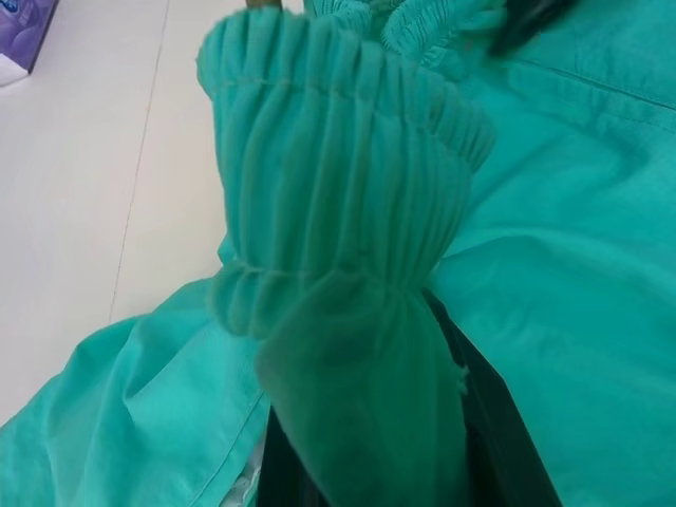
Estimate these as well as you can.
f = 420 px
Operator: Which is the far one, point [263, 151] or point [153, 406]?
Robot: Point [153, 406].
Operator: Which is the far one, point [590, 70] or point [270, 130]?
Robot: Point [590, 70].
Operator: If I'm looking through this camera, how far away is point [289, 214] in centimeters? A rough figure will do.
Robot: Around 6 centimeters.
Operator: What's the camera depth reading for point [259, 24] in centimeters? A rough figure will do.
Robot: Around 6 centimeters.
Operator: How far does point [431, 196] lie from the point of view of this shot in centimeters? A rough figure will do.
Robot: Around 7 centimeters.
Operator: Using depth, how far is point [590, 70] from point [263, 151] in centimeters? A rough figure will do.
Robot: Around 13 centimeters.
